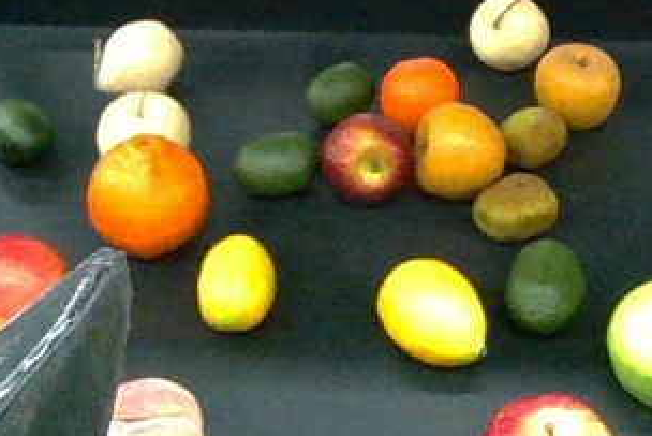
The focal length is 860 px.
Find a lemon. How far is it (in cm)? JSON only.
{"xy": [432, 312], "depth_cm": 59.7}
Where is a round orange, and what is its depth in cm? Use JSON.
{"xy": [460, 147], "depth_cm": 73.6}
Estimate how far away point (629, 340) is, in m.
0.57
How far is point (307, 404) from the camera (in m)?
0.58
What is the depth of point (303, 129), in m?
0.86
